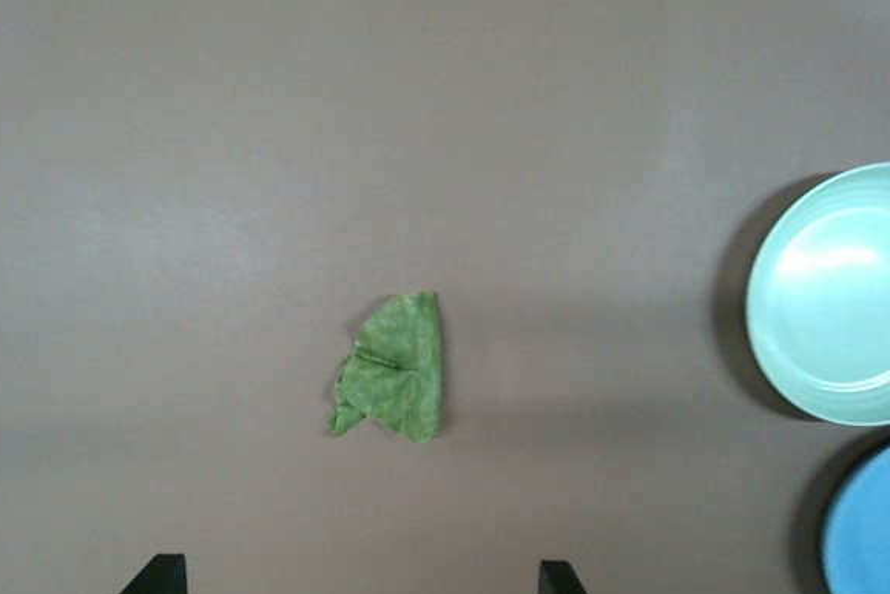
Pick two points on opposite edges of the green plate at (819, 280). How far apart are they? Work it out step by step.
True size: about 17.7 cm
Edges: (818, 187), (818, 417)
Size in pixels = 417 - 187 = 230 px
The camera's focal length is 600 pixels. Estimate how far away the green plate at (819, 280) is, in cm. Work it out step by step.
Depth = focal length * true size / size in pixels = 600 * 17.7 / 230 = 46.2 cm
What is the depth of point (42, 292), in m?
0.468
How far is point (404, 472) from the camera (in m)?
0.493
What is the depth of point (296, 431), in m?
0.487
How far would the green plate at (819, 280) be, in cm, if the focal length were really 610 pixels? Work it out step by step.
Depth = focal length * true size / size in pixels = 610 * 17.7 / 230 = 46.9 cm
